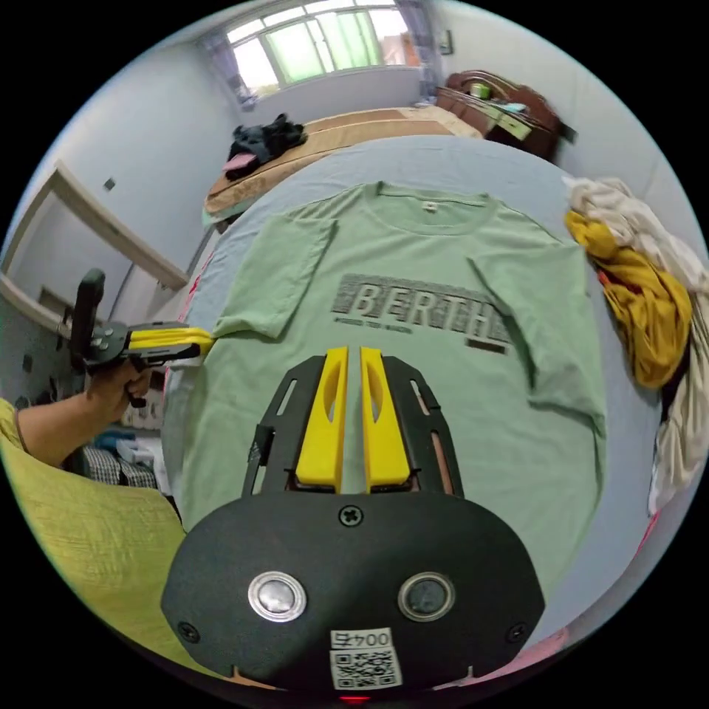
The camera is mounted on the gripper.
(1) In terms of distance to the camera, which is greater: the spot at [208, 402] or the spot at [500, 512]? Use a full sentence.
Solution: Of the spot at [208, 402] and the spot at [500, 512], the one farther from the camera is the spot at [208, 402].
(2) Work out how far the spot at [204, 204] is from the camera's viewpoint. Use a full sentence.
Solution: Measured from the camera, the spot at [204, 204] is 1378 mm away.
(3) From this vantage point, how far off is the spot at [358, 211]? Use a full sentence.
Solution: From where the picture was taken, the spot at [358, 211] is about 344 mm away.
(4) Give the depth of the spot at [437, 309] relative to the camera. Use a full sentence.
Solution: The range from the camera to the spot at [437, 309] is 263 mm.
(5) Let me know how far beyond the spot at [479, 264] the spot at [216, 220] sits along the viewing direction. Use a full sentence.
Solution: Along the optical axis, the spot at [216, 220] is offset behind the spot at [479, 264] by 1270 mm.
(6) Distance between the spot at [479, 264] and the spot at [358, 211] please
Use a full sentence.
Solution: Taking depth into account, the spot at [479, 264] and the spot at [358, 211] are 249 mm apart.
